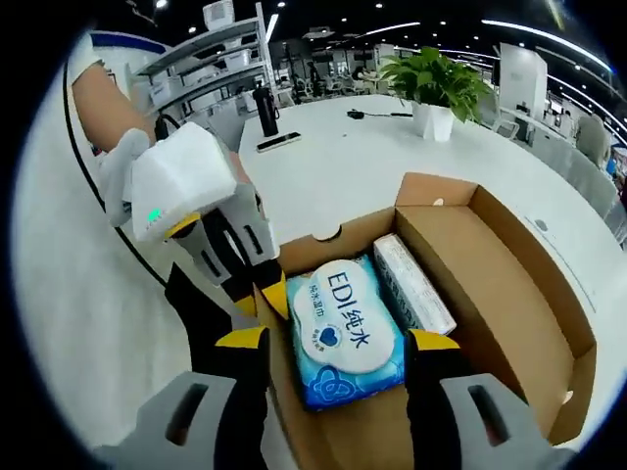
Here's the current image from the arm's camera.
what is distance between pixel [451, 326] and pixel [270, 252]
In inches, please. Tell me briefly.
Around 6.3 inches.

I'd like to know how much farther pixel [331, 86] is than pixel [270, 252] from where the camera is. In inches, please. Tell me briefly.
About 169.3 inches further away.

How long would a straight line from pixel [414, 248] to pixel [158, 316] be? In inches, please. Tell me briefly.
Roughly 15.2 inches in a straight line.

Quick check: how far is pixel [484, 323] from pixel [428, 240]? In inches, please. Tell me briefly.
I'd say 3.5 inches.

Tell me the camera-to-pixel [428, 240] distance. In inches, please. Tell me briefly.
Approximately 6.7 inches.

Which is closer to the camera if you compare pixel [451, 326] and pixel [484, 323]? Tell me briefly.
pixel [484, 323]

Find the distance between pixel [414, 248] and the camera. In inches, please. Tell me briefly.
7.4 inches from the camera.

